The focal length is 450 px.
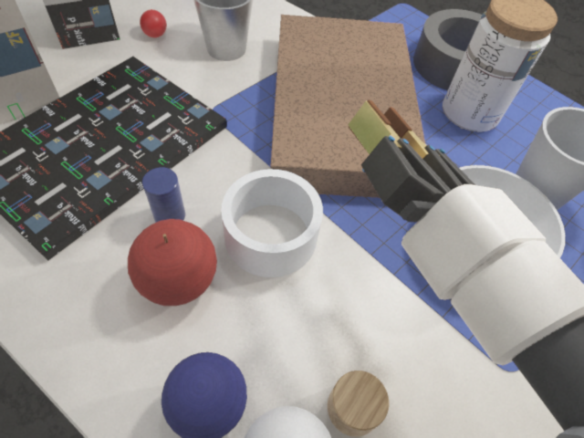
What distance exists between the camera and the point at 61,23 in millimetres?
566

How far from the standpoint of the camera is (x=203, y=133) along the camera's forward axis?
1.670ft

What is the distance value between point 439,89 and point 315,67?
17.6 cm

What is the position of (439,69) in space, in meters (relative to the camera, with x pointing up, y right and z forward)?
(0.191, 0.189, 0.582)

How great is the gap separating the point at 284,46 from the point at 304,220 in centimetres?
23.4

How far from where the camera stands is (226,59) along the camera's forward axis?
23.64 inches

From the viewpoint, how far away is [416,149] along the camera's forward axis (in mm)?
325

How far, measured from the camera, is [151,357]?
383mm

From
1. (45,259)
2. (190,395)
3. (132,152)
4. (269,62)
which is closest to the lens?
(190,395)

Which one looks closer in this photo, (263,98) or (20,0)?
(263,98)

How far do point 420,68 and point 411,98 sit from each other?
0.113 metres

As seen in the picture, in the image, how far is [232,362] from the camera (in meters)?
0.341

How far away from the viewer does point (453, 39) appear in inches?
25.08

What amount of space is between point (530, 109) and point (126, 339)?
55.1 cm

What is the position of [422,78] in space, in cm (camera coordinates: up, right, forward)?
(18.9, 17.5, 60.8)

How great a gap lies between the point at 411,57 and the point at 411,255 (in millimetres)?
442

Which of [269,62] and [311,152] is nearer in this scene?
[311,152]

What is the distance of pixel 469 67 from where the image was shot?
0.501m

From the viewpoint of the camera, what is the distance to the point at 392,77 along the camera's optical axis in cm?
53.9

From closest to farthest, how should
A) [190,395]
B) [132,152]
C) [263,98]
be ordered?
[190,395], [132,152], [263,98]

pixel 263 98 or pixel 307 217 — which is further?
pixel 263 98

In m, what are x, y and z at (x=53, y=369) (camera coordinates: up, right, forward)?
(-0.123, -0.196, 0.372)

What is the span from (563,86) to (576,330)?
171.8cm
